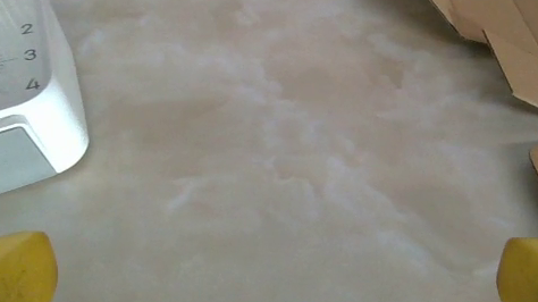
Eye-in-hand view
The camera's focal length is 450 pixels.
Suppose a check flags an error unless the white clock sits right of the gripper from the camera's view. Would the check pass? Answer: no
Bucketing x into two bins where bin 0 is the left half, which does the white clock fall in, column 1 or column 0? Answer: column 0
